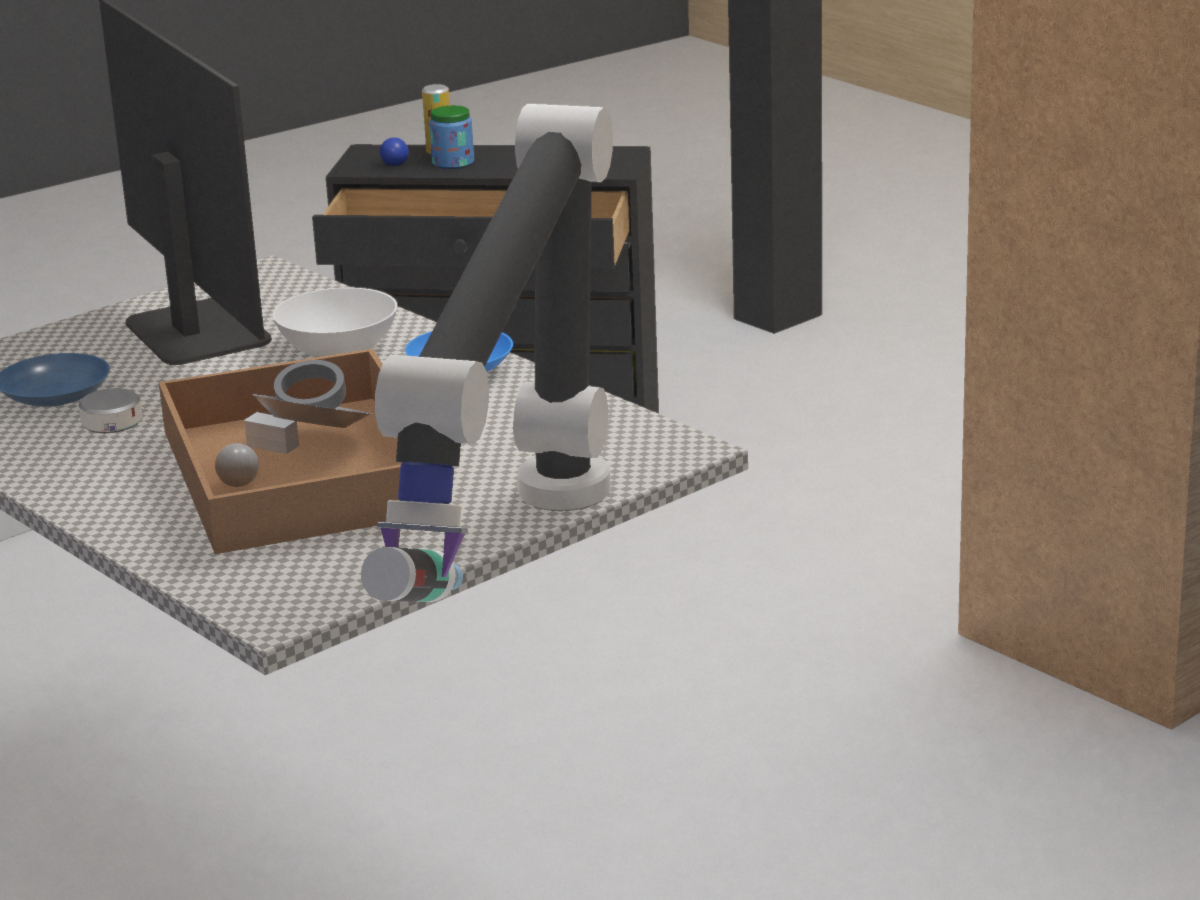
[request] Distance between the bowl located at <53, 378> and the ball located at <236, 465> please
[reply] Approx. 0.52m.
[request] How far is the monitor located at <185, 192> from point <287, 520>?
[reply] Approx. 0.75m.
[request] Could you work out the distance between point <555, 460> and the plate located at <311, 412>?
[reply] Approx. 0.35m.
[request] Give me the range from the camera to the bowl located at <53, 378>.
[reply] Approx. 3.52m.
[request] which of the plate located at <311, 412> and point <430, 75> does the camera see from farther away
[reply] Point <430, 75>.
